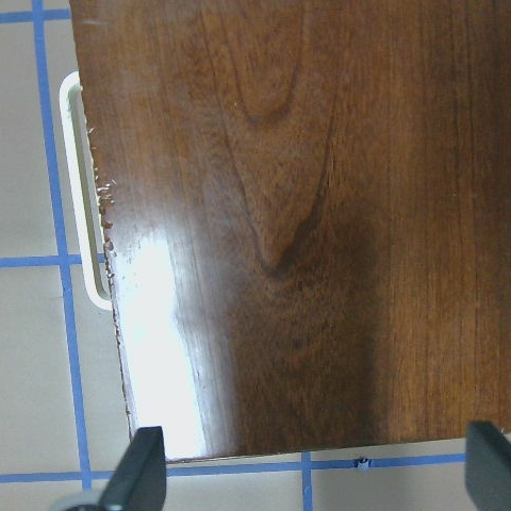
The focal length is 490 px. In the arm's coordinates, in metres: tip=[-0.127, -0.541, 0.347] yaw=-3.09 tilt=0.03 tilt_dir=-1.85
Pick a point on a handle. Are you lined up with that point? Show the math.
Handle: pixel (80, 203)
Going straight down, the gripper lands at: (293, 331)
Error right in the image ≈ -0.147 m
Error up in the image ≈ 0.083 m
Image right, in the arm's axes = (cos(yaw), sin(yaw)) = (cos(-3.09), sin(-3.09)) = (-0.999, -0.052)
Image up, in the arm's axes = (-sin(yaw), cos(yaw)) = (0.052, -0.999)
Move = error right × image right + error up × image up = -0.147 × (-0.999, -0.052) + 0.083 × (0.052, -0.999) = (0.151, -0.075) m
Target = tip + move = (-0.127, -0.541) + (0.151, -0.075) = (0.024, -0.616) m
Length of the move = √(0.151² + (-0.075)²) = 0.169 m
Lined up (within 0.02 m)? 0.169 ≥ 0.02, so no
